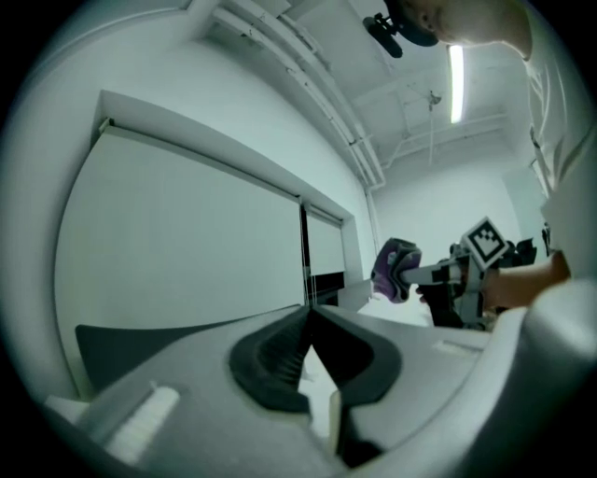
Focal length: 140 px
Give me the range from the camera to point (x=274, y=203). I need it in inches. 36.7 inches
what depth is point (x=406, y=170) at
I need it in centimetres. 254.2 centimetres
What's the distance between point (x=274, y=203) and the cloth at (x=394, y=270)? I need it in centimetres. 84.4 centimetres
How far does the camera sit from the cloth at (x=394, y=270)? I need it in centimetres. 23.4 centimetres
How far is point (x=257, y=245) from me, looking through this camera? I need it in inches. 30.2 inches
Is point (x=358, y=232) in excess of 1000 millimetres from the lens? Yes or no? yes
